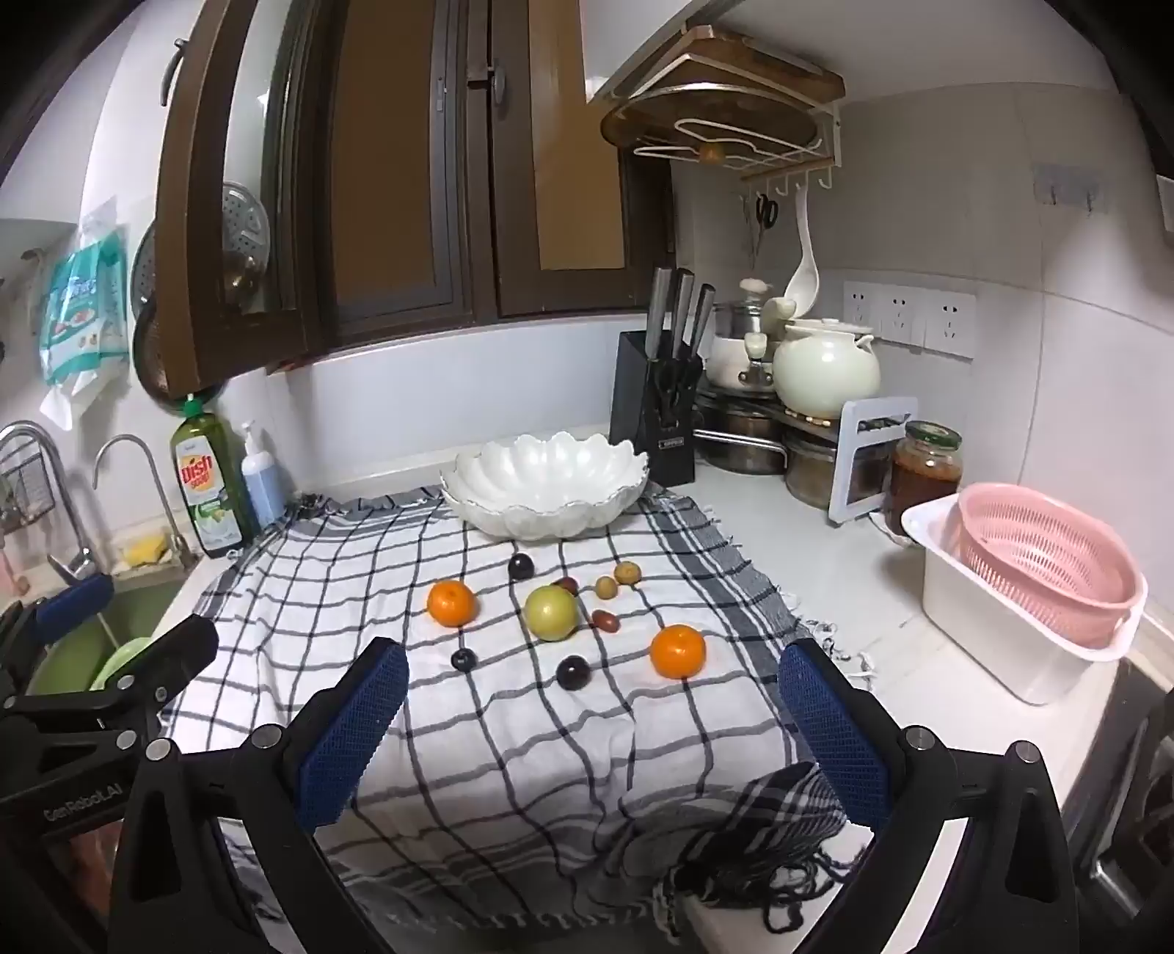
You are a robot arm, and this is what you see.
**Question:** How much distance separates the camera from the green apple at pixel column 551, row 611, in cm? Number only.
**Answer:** 37.5

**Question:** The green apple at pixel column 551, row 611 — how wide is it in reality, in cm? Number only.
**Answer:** 4.8

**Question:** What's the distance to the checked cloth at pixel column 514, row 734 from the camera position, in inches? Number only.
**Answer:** 11.5

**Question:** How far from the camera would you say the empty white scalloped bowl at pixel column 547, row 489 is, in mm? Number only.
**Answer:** 680

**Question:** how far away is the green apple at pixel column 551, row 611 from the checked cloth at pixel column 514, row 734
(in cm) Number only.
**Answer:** 11.3

